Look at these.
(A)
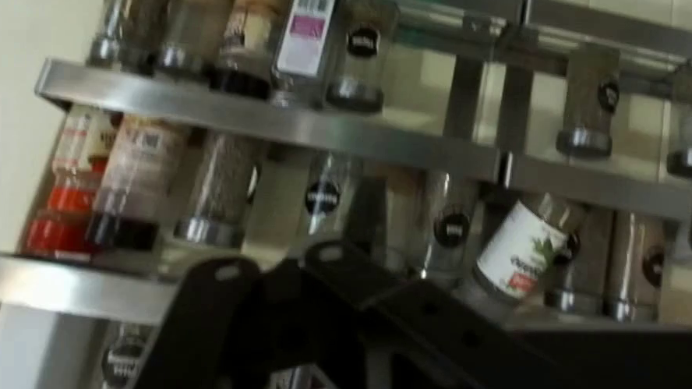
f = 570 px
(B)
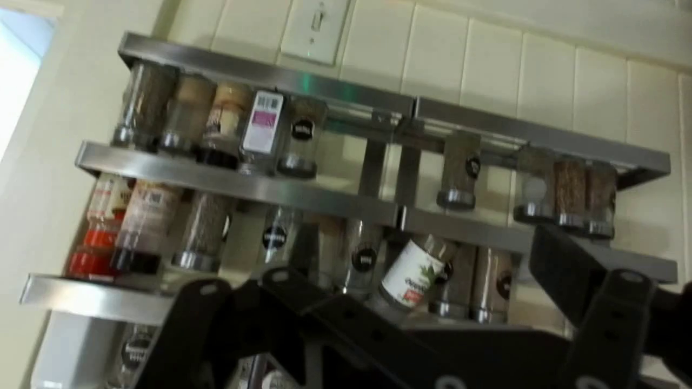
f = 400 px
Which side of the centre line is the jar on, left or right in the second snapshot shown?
right
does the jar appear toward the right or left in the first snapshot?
right
